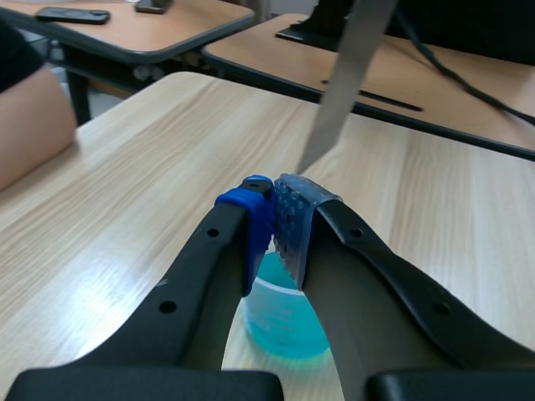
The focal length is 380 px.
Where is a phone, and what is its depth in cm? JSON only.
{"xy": [49, 14], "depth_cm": 85.5}
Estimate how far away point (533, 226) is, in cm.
41.4
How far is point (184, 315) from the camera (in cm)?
6.6
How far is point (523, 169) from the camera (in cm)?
50.6
